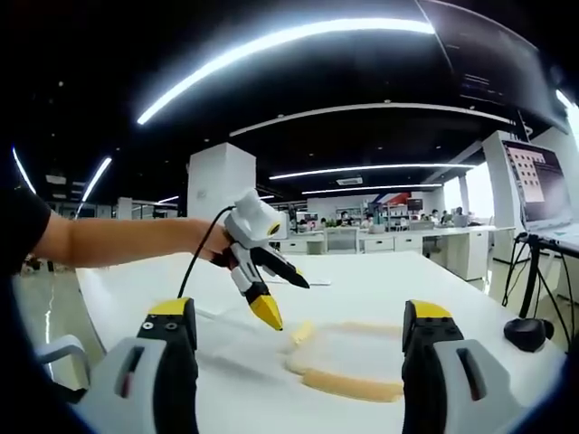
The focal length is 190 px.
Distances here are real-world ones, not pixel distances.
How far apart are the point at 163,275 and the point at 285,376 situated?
0.78 meters

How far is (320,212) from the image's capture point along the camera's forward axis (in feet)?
17.45

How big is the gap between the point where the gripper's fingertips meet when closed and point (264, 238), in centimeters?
17.8

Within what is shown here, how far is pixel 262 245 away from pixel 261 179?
5.36 meters

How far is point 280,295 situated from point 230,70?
2.45 metres

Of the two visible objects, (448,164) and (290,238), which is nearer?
(290,238)

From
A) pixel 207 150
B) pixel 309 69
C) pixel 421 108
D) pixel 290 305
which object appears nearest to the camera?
pixel 290 305

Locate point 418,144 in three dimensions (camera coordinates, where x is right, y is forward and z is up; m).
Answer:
(2.647, 3.410, 1.715)

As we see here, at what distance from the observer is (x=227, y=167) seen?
128.47 inches

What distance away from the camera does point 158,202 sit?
4880 mm

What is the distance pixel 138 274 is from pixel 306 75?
8.425 ft

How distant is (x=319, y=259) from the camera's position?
108.2 centimetres

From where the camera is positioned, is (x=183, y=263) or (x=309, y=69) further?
(x=309, y=69)

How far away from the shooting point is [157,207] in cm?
490.9

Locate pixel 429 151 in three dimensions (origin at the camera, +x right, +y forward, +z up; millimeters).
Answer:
(3161, 3650, 1701)

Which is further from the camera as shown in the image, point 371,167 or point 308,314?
point 371,167

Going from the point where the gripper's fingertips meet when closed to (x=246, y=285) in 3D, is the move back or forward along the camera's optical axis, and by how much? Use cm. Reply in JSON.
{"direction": "forward", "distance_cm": 10.6}

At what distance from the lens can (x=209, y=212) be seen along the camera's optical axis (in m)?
3.27

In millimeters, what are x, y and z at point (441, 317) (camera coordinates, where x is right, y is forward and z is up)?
(76, 72, -52)

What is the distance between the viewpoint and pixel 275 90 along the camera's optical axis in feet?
7.09

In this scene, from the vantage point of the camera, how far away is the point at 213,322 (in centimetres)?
34.0

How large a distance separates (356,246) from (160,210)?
19.012 feet

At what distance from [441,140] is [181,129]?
523.7cm

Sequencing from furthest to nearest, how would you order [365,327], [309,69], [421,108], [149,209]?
[149,209], [421,108], [309,69], [365,327]

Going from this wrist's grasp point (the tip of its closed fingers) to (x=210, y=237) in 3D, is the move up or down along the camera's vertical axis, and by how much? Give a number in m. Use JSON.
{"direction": "up", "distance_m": 0.031}

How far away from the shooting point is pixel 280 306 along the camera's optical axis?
44.5 cm

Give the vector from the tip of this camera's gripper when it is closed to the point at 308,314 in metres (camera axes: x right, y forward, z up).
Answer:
(0.010, 0.265, -0.152)
